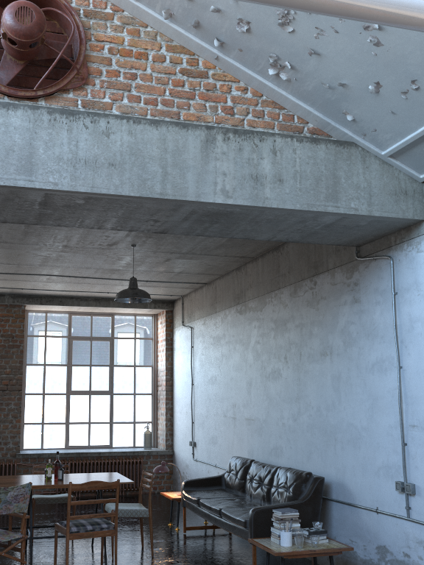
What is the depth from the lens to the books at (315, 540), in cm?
649.4
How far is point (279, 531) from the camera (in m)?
6.488
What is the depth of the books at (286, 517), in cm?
653.0
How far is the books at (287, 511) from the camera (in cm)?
653.6
